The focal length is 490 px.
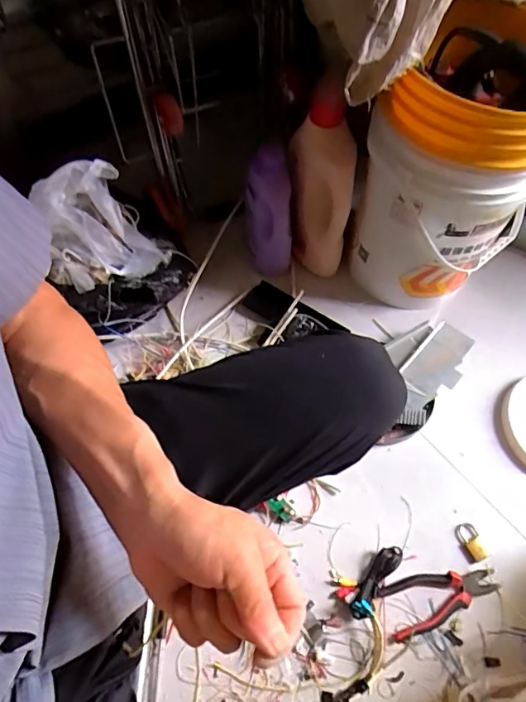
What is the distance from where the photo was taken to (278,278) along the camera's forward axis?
1.02 m

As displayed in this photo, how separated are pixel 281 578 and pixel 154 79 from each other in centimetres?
84.2

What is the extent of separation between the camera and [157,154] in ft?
3.06

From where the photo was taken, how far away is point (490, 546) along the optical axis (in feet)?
2.61

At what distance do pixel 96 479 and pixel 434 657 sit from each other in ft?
2.06

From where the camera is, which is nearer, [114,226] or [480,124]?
[480,124]

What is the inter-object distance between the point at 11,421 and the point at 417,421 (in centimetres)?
73.8

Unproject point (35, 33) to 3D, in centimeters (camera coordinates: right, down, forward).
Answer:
(-39.1, -54.6, 83.6)

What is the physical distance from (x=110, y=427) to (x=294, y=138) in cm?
70.5

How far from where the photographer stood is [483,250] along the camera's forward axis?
896mm

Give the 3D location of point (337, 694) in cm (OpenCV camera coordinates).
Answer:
(10.4, 48.4, 68.3)

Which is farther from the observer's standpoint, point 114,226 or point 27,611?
point 114,226

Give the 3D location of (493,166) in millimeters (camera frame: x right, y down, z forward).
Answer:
(334, -267, 704)

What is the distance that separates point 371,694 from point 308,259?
0.77 meters

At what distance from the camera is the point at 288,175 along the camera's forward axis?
3.080 ft

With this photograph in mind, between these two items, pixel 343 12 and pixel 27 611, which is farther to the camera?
pixel 343 12

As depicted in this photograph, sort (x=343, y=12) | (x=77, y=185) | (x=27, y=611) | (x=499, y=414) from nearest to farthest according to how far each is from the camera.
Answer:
(x=27, y=611), (x=343, y=12), (x=77, y=185), (x=499, y=414)

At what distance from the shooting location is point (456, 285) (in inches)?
39.46

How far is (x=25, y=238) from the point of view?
0.36 m

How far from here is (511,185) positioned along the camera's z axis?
2.418ft

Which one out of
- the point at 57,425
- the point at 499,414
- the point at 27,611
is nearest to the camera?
the point at 27,611

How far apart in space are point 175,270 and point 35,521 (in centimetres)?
65.7

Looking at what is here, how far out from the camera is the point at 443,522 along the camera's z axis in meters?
0.82
